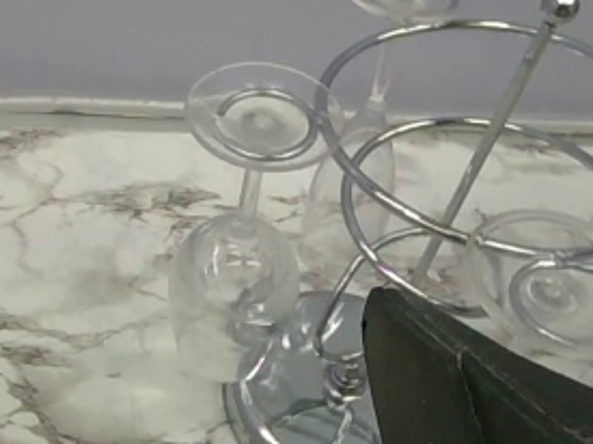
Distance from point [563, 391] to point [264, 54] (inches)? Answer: Looks like 24.5 inches.
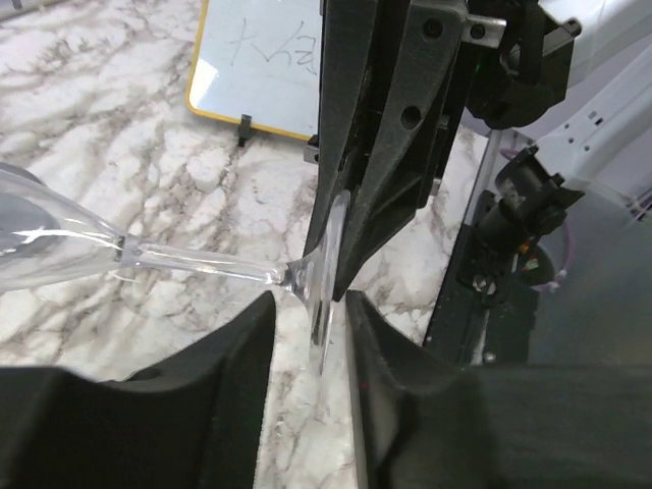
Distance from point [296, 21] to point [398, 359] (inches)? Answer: Looks like 22.8 inches.
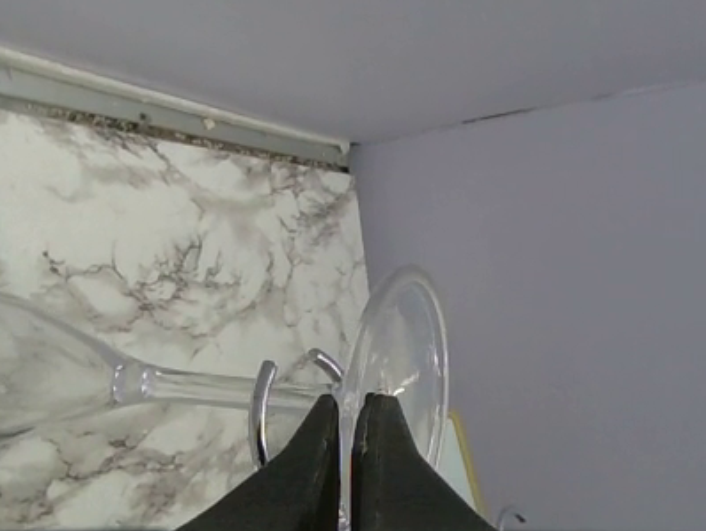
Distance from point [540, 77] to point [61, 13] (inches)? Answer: Looks like 16.4 inches.
